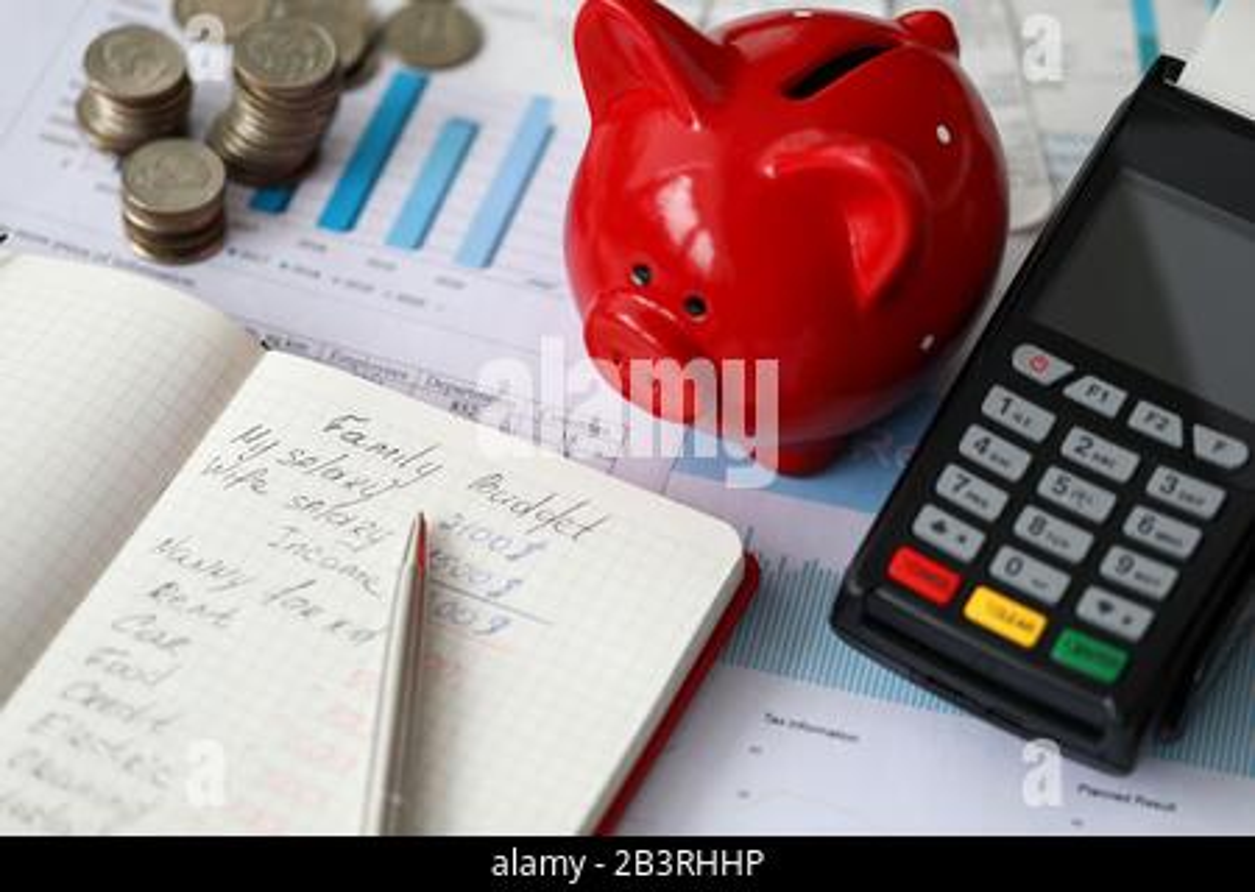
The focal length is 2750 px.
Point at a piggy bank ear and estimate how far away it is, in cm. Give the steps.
Pixel: (865, 207)
Endpoints: (826, 140), (904, 274)
Apparent size = √((904 - 826)² + (274 - 140)²) = 155 px
Actual size ≈ 3.0 cm
Distance = focal length × actual size / apparent size = 2750 × 3.0 / 155 = 53.2 cm
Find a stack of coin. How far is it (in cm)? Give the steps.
Pixel: (277, 101)
Endpoints: (252, 185), (305, 20)
Apparent size = √((305 - 252)² + (185 - 20)²) = 173 px
Actual size ≈ 4.1 cm
Distance = focal length × actual size / apparent size = 2750 × 4.1 / 173 = 65.2 cm
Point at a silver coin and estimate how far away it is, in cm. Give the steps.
Pixel: (135, 62)
Endpoints: (85, 62), (185, 65)
Apparent size = √((185 - 85)² + (65 - 62)²) = 100 px
Actual size ≈ 2.4 cm
Distance = focal length × actual size / apparent size = 2750 × 2.4 / 100 = 66.0 cm
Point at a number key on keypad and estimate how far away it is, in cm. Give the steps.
Pixel: (1100, 455)
Endpoints: (1063, 441), (1136, 472)
Apparent size = √((1136 - 1063)² + (472 - 441)²) = 79 px
Actual size ≈ 1.6 cm
Distance = focal length × actual size / apparent size = 2750 × 1.6 / 79 = 55.7 cm
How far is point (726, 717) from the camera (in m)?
0.572
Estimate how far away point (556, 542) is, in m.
0.577
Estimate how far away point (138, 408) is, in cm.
58.7
